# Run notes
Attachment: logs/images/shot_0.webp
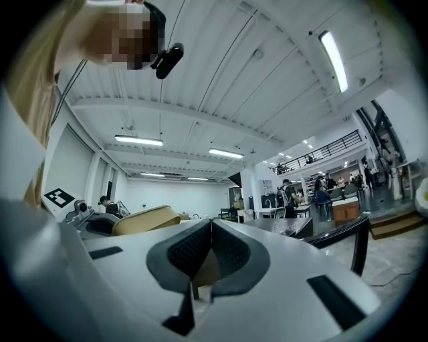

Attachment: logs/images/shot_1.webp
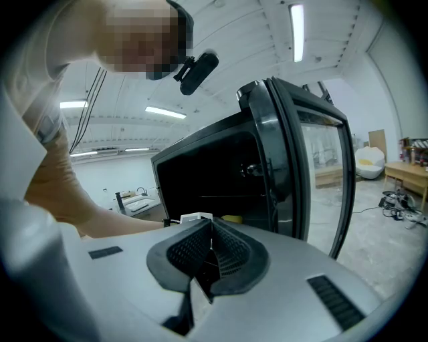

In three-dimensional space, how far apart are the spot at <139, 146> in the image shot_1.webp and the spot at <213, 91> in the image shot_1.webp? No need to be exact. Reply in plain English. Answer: The vector from the spot at <139, 146> in the image shot_1.webp to the spot at <213, 91> in the image shot_1.webp has a length of 13 feet.
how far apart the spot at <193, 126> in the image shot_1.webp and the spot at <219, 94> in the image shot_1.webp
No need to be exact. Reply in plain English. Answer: Measured in 3D, the distance from the spot at <193, 126> in the image shot_1.webp to the spot at <219, 94> in the image shot_1.webp is 6 feet.
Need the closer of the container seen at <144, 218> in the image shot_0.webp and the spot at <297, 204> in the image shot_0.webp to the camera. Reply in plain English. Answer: Between the spot at <297, 204> in the image shot_0.webp and the container seen at <144, 218> in the image shot_0.webp, the nearer to the camera turns out to be the container seen at <144, 218> in the image shot_0.webp.
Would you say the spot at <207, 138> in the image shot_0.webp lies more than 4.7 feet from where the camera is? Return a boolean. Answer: True
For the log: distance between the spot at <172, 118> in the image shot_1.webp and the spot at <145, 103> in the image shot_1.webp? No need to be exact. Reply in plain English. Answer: As the crow flies, the spot at <172, 118> in the image shot_1.webp to the spot at <145, 103> in the image shot_1.webp is 4 feet.
